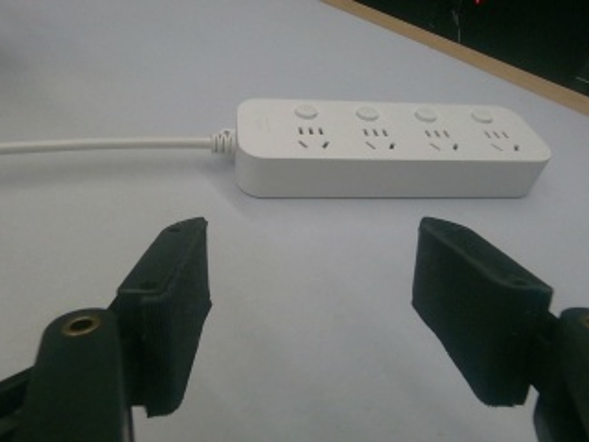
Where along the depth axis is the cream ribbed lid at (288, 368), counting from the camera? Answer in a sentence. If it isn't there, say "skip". skip
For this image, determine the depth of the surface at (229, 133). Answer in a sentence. The camera sees the surface at (229, 133) at a depth of 10.1 in.
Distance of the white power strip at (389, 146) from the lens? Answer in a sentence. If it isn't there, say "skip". Measured from the camera, the white power strip at (389, 146) is 9.7 in away.
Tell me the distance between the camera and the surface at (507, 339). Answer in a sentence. The distance between the lens and the surface at (507, 339) is 2.9 in.
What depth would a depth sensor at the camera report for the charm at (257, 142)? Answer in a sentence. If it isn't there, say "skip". skip
